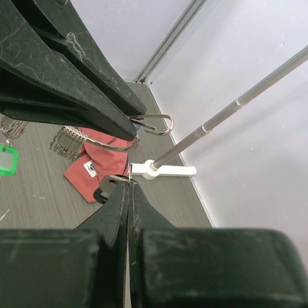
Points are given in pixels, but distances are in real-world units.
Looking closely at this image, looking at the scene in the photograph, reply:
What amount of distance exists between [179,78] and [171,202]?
445 mm

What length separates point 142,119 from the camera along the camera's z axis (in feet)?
0.506

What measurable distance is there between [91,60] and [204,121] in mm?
768

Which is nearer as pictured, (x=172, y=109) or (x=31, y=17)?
(x=31, y=17)

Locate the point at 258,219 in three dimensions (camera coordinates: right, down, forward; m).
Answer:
(0.297, 0.188, 0.743)

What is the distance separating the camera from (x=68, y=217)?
57.4 centimetres

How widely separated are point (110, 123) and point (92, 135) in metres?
0.508

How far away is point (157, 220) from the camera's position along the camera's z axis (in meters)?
0.087

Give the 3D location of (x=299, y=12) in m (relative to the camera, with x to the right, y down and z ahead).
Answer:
(0.346, -0.337, 0.632)

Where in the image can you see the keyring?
(147, 130)

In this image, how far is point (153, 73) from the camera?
101.6 centimetres

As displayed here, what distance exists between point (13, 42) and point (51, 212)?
54.0 cm

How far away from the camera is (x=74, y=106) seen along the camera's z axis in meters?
0.125

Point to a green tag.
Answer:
[3, 160]

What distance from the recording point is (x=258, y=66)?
0.711m

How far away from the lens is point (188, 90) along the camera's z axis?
2.928ft

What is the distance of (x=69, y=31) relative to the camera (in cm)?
10.2

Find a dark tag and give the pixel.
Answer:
(104,190)

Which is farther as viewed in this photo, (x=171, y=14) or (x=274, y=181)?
(x=171, y=14)

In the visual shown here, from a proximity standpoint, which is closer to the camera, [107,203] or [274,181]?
[107,203]
